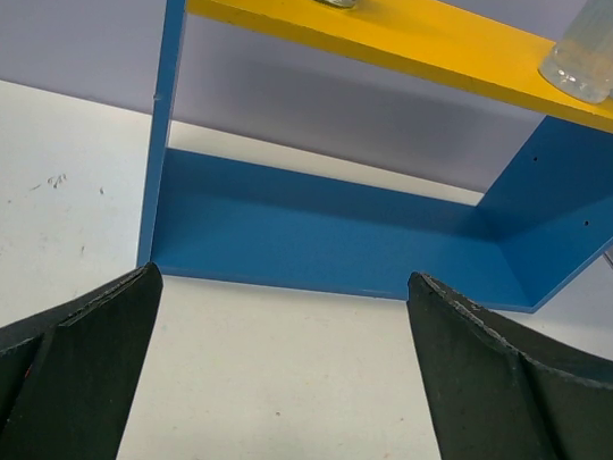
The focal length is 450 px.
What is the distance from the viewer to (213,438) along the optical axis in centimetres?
36.1

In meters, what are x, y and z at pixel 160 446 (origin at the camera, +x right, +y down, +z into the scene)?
(-0.114, 0.169, 0.344)

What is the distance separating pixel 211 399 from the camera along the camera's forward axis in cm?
38.3

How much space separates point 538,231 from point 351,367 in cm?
33.9

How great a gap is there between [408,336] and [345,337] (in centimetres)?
7.9

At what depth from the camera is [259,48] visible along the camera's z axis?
1.911ft

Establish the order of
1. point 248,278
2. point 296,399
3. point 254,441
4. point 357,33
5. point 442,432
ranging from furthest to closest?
point 248,278 → point 296,399 → point 254,441 → point 357,33 → point 442,432

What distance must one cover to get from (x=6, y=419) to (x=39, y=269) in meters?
0.396

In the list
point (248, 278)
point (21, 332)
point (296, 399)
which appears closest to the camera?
point (21, 332)

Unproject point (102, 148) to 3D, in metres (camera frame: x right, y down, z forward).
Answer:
(-0.257, -0.103, 0.553)

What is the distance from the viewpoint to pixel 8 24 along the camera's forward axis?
0.533 metres

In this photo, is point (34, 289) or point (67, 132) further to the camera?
point (67, 132)

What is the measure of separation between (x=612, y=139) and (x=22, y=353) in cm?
62.0

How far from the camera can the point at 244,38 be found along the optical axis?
572 mm

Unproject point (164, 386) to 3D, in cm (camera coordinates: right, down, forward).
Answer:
(-12.2, 13.4, 37.7)

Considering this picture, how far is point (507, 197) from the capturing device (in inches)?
26.28

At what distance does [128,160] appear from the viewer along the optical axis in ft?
1.818

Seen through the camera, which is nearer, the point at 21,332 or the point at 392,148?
the point at 21,332

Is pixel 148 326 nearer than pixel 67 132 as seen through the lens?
Yes

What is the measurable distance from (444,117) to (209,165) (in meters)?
0.360

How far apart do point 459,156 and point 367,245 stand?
0.271m

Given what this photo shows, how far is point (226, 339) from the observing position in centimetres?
42.8

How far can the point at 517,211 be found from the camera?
25.46 inches
